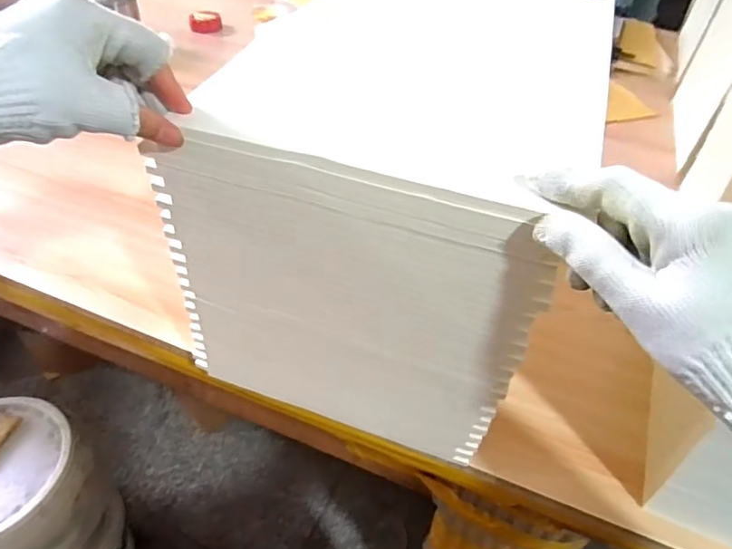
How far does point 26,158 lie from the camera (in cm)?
78.9

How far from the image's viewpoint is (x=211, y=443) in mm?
1342

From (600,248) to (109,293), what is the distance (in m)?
0.549

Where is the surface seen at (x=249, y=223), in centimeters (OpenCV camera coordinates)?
(-8.2, -3.6, 38.2)

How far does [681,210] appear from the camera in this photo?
9.34 inches

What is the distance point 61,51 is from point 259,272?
195mm

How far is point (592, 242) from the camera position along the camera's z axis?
10.32 inches

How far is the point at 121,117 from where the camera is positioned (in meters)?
0.301

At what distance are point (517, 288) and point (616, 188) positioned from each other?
0.283 ft

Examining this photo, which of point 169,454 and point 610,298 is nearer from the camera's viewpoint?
point 610,298

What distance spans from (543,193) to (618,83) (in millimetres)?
879

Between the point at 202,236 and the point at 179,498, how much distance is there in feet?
3.429

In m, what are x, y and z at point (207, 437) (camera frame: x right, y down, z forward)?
(-0.397, 0.408, 1.355)

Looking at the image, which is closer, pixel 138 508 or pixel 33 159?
pixel 33 159

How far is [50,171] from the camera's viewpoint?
2.598ft

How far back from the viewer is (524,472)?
0.475m

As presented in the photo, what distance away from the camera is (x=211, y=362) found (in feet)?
1.700

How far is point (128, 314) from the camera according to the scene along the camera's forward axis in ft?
1.950

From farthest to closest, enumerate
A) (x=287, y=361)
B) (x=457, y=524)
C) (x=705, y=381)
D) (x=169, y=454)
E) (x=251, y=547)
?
1. (x=169, y=454)
2. (x=251, y=547)
3. (x=457, y=524)
4. (x=287, y=361)
5. (x=705, y=381)

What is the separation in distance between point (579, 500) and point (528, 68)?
0.365 meters

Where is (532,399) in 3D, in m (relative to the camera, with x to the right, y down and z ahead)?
(0.161, 0.120, 0.523)

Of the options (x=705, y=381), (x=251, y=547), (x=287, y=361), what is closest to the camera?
(x=705, y=381)

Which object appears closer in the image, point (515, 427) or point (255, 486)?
point (515, 427)
